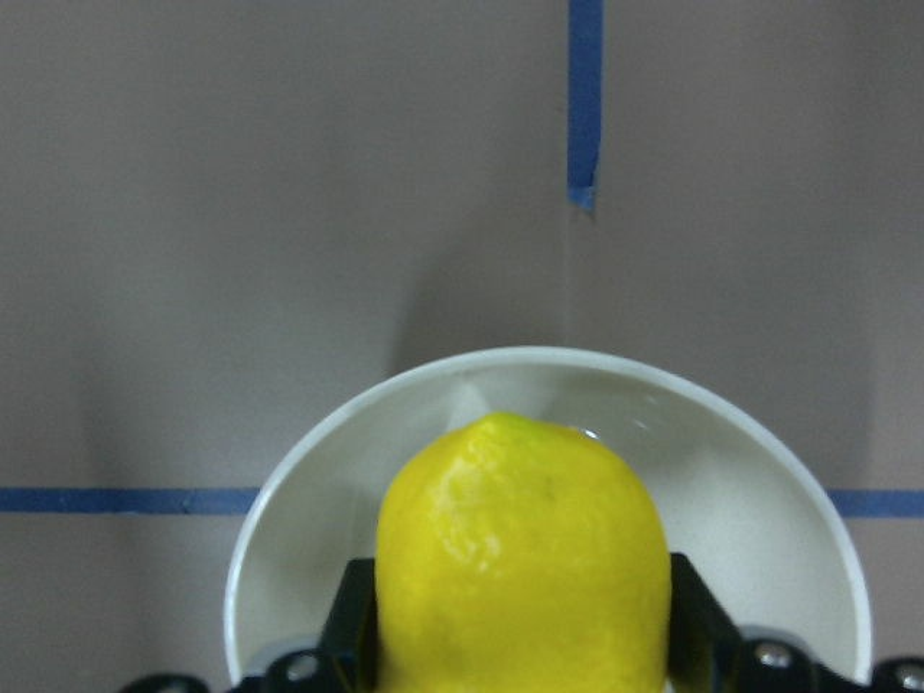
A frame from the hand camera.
Operator: Is the bowl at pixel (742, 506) less than 50 mm from the gripper's fingertips? (Y/N)
Robot: N
Operator: Is the lemon less than 47 mm from the gripper's fingertips? (Y/N)
Robot: Y
